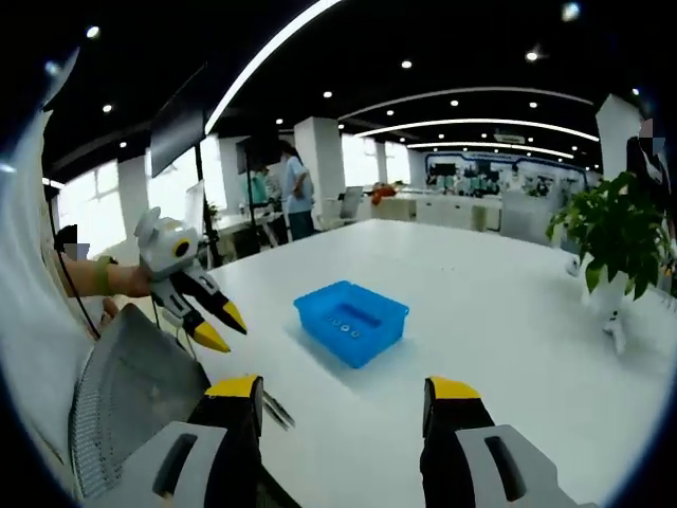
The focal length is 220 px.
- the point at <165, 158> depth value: 669 millimetres.
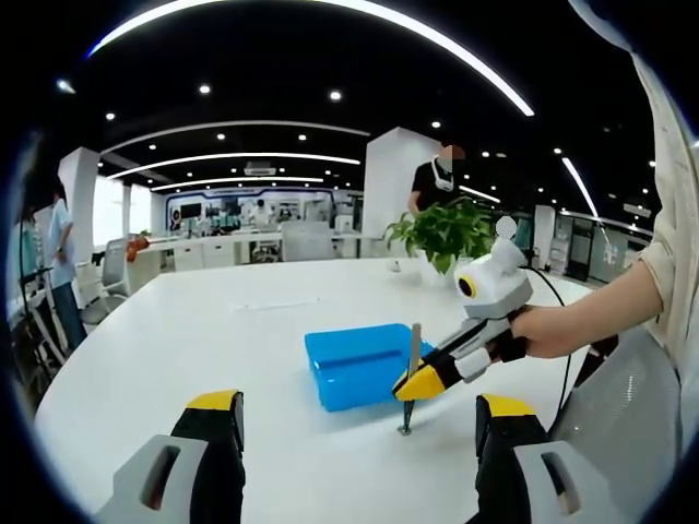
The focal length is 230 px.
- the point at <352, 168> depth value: 4791 millimetres.
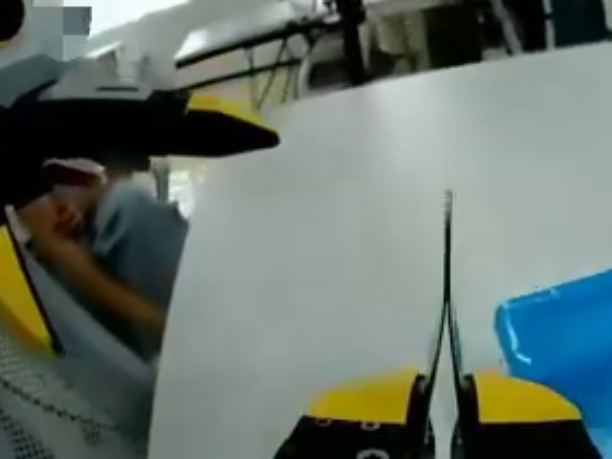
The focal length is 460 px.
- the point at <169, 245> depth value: 791 millimetres.
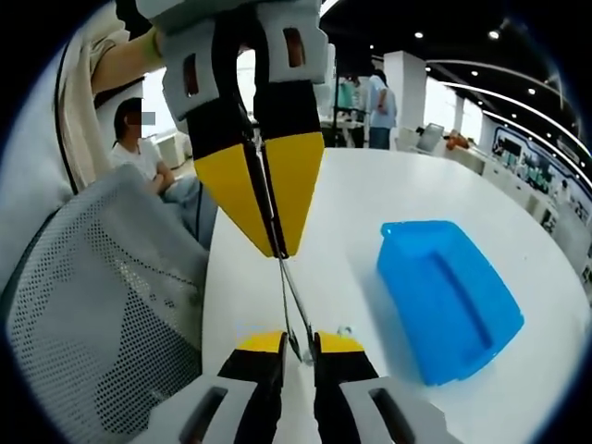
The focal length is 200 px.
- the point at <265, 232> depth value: 73 millimetres.
